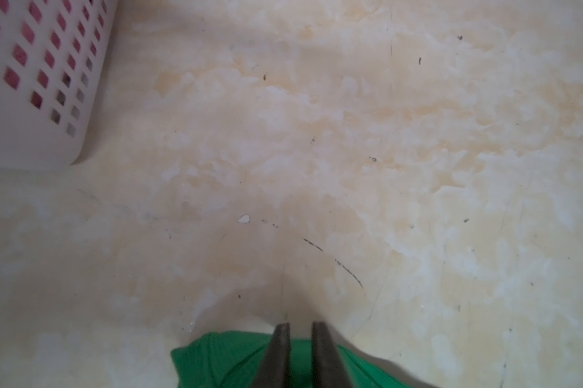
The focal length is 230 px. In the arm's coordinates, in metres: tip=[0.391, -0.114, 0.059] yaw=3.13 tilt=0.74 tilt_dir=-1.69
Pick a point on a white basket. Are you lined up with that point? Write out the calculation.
White basket: at (34, 55)
Spot straight below the gripper: (288, 316)
Error right in the image ≈ -0.118 m
Error up in the image ≈ 0.113 m
Image right, in the arm's axes = (cos(yaw), sin(yaw)) = (cos(3.13), sin(3.13)) = (-1.000, 0.012)
Image up, in the arm's axes = (-sin(yaw), cos(yaw)) = (-0.012, -1.000)
Move = error right · image right + error up · image up = -0.118 · (-1.000, 0.012) + 0.113 · (-0.012, -1.000) = (0.117, -0.114) m
New position = tip + move = (0.391, -0.114) + (0.117, -0.114) = (0.508, -0.228) m
Length of the move = √(0.117² + (-0.114)²) = 0.163 m
Lined up (within 0.02 m)? 0.163 ≥ 0.02, so no
